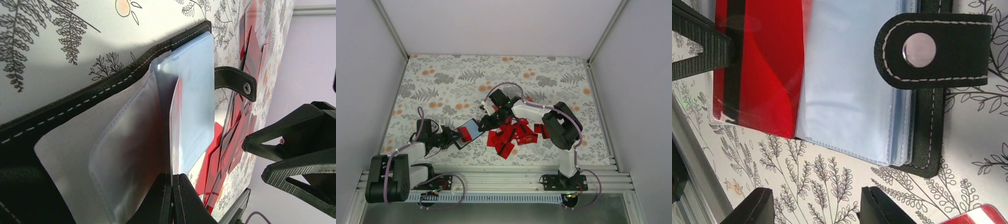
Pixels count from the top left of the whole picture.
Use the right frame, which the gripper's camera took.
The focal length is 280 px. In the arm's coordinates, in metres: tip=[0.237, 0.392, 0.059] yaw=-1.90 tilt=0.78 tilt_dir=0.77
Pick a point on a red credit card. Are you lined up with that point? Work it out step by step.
Red credit card: pixel (762, 67)
Spot straight below the gripper: (880, 169)
Gap right in the image ≈ -0.064 m
Gap up in the image ≈ 0.046 m
Image right, in the arm's axes = (cos(yaw), sin(yaw)) = (cos(-1.90), sin(-1.90)) = (-0.323, -0.946)
Image up, in the arm's axes = (-sin(yaw), cos(yaw)) = (0.946, -0.323)
Move = gap right × image right + gap up × image up = -0.064 × (-0.323, -0.946) + 0.046 × (0.946, -0.323) = (0.064, 0.046) m
Target = tip + move = (0.237, 0.392) + (0.064, 0.046) = (0.301, 0.438) m
Length of the move = √(0.064² + 0.046²) = 0.079 m
Lined up (within 0.02 m)? 0.079 ≥ 0.02, so no
